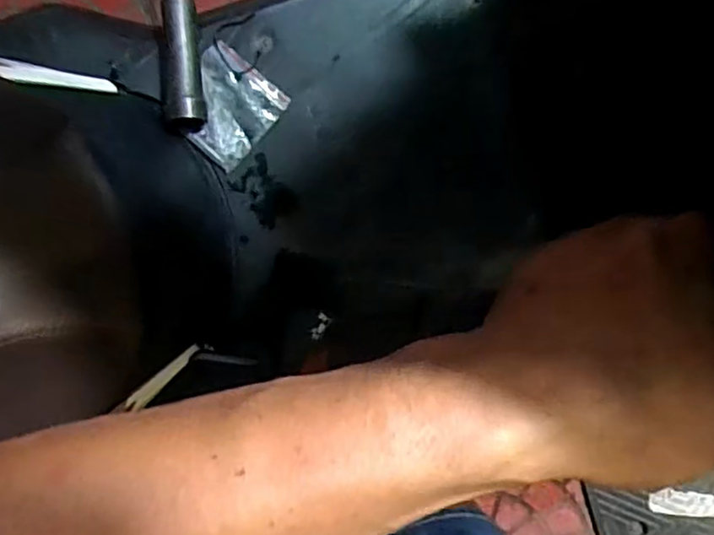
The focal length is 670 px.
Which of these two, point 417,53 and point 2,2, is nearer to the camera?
point 417,53

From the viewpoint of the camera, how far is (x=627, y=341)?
19.6 centimetres

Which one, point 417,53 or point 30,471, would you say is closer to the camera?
point 30,471

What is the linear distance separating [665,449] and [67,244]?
1.496 ft

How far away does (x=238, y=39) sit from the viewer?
69.5 cm

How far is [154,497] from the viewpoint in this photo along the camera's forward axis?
0.557 ft

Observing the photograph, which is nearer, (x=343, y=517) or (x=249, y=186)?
(x=343, y=517)

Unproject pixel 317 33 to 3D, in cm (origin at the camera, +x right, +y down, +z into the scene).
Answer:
(-4.1, -24.6, 70.4)

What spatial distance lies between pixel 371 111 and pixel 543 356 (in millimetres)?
569

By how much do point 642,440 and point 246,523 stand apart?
113mm

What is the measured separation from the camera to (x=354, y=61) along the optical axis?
71.5 centimetres

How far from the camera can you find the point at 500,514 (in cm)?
115.4

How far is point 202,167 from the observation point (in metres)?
0.705

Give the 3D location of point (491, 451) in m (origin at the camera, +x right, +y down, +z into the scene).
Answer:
(0.037, 0.051, 0.184)

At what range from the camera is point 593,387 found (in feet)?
0.623

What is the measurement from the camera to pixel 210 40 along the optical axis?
68.8 cm

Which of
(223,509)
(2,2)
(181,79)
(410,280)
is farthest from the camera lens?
(2,2)

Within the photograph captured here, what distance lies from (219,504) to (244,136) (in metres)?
0.581

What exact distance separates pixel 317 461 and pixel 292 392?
26 millimetres

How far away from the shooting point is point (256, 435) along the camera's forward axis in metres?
0.181

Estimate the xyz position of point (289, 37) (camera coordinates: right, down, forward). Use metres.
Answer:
(-0.071, -0.240, 0.701)

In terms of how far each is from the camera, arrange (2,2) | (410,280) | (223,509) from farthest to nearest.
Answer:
1. (2,2)
2. (410,280)
3. (223,509)

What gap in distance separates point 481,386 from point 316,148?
0.562 metres
